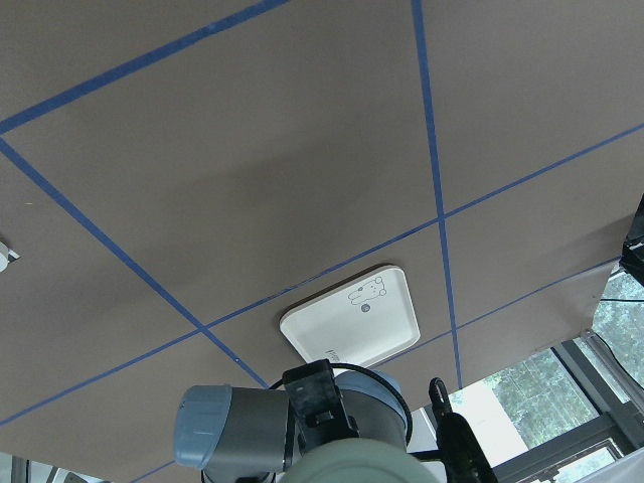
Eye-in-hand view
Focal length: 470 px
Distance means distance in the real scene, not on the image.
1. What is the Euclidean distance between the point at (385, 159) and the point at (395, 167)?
2.3 centimetres
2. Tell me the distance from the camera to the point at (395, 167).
59.5 centimetres
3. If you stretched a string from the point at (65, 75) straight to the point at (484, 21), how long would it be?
40.3 centimetres
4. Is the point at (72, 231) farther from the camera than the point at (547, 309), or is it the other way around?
the point at (547, 309)
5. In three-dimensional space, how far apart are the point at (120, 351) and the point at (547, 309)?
93.9 centimetres
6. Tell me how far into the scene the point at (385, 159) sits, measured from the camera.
57.9 centimetres
